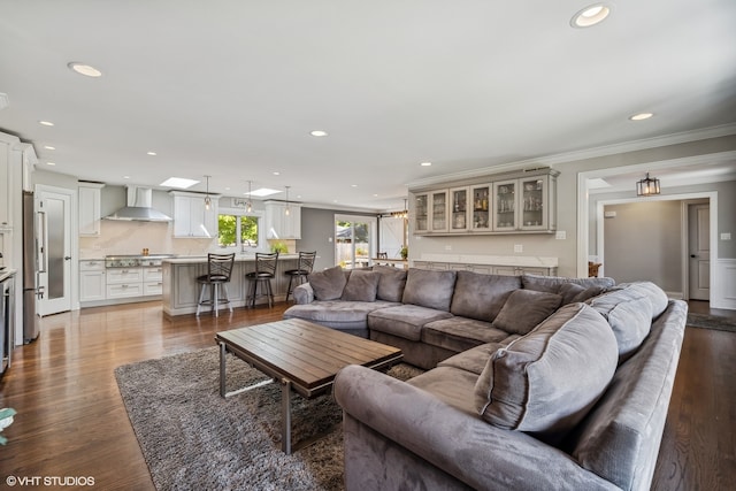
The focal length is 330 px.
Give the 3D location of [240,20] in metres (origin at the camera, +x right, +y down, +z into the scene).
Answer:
(-0.69, -1.22, 1.78)

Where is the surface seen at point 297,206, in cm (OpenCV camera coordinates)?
(-199, -110, 927)

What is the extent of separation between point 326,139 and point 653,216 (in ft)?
24.1

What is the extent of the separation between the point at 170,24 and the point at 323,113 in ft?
4.69

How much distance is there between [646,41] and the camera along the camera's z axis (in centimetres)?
197

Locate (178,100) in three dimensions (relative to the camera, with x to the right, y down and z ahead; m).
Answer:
(-1.59, -1.22, 2.78)

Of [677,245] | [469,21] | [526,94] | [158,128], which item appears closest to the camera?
[469,21]

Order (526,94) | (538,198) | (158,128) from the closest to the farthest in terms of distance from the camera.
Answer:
(526,94) → (158,128) → (538,198)

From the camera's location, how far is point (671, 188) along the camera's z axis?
628 cm

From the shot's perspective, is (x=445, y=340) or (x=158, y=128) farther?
(x=158, y=128)

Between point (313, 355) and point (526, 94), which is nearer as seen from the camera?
point (313, 355)

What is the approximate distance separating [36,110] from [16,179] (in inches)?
52.2

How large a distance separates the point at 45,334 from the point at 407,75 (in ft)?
17.4

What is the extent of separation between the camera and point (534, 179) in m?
4.53

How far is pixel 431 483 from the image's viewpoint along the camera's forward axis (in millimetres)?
1084

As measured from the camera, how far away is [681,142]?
3.67 m

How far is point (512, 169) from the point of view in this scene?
4.97 m

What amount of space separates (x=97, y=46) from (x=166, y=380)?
8.10ft

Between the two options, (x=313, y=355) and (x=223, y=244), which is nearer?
(x=313, y=355)

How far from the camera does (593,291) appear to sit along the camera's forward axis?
2.45 meters

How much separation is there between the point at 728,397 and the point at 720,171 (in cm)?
468

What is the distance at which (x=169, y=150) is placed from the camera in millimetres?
4258

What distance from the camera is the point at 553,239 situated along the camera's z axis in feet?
15.1
